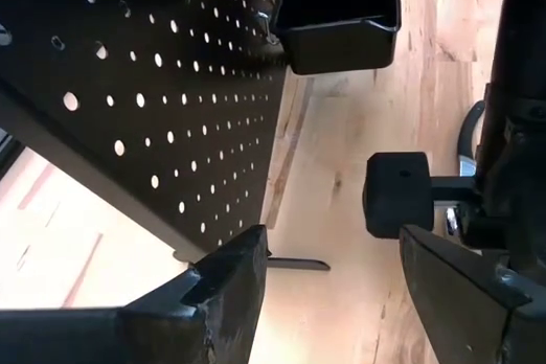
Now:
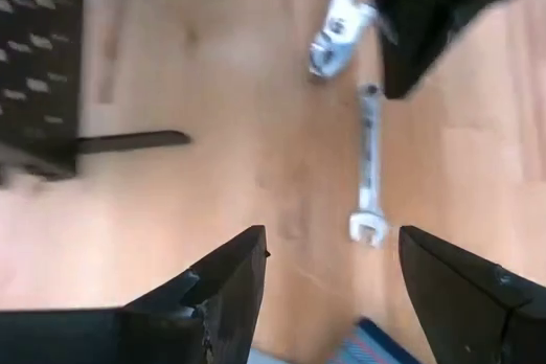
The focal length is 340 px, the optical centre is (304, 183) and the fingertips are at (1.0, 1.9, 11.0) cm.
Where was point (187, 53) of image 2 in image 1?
[334, 196]
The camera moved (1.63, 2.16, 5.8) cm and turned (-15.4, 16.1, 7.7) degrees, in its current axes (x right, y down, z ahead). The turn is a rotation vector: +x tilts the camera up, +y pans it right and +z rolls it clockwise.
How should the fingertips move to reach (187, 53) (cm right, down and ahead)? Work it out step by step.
Same point in image 1: (334, 196)
Lens distortion: small
Corrected for the turn = (334, 196) rotated by (15.4, -16.1, -7.7) degrees = (232, 105)
Shift in y = 105 - 53 = 52 px
Pixels from centre = 105 - 183 = -78 px
Depth = (focal length * move down - pixels from centre * move ahead) / shift = (340 * 2.16 - (-78) * 5.8) / 52 = (734.4 - (-452.4)) / 52 = 1186.8 / 52 = 22.8 cm
Right of the camera = (x - centre x) * depth / focal length = (187 - 304) * 22.8 / 340 = -7.8 cm
Down from the camera = (y - centre y) * depth / focal length = (53 - 183) * 22.8 / 340 = -8.7 cm
From the fingertips = (right, down, depth) - fingertips = (-7.8, -8.7, 22.8) - (1.0, 1.9, 11.0) = (-8.8, -10.6, 11.8) cm
Would closing now pinch that exact spot? no
